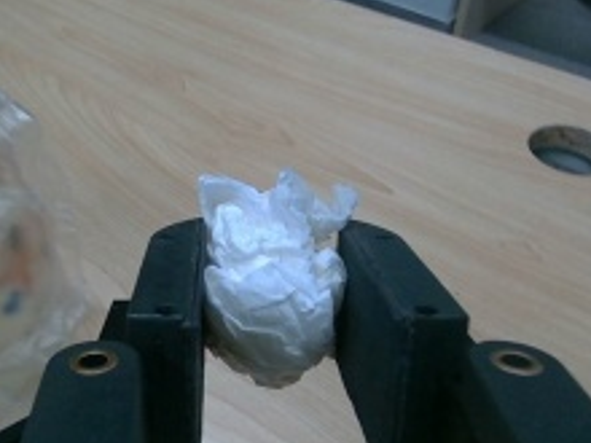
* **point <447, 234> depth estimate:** 31.7 cm
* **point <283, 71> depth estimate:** 42.9 cm
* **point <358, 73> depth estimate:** 42.7 cm
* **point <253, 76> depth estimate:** 42.5 cm
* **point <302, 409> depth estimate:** 24.5 cm
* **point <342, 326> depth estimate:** 9.6 cm
